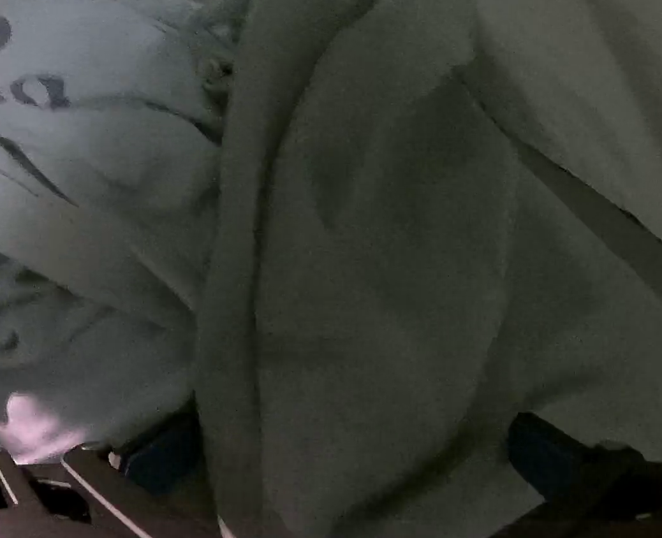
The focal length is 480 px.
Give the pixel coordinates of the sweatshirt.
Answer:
(368, 236)

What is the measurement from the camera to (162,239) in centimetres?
16.1

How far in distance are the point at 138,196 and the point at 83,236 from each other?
0.081 feet

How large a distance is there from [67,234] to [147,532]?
0.121m

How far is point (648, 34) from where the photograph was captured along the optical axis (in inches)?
7.95

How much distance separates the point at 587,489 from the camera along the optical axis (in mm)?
71

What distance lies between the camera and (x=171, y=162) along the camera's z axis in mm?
167

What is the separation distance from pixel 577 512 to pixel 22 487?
9.7cm

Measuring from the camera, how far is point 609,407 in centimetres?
19.8

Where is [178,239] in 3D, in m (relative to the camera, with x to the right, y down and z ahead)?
(-0.054, -0.011, 0.163)

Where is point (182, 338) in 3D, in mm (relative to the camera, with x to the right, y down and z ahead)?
(-52, 24, 158)

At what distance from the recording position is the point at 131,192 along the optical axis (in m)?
0.160

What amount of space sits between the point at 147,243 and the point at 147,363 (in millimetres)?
42

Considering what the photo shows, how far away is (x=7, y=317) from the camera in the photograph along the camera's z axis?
5.62 inches

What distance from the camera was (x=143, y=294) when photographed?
15.7cm
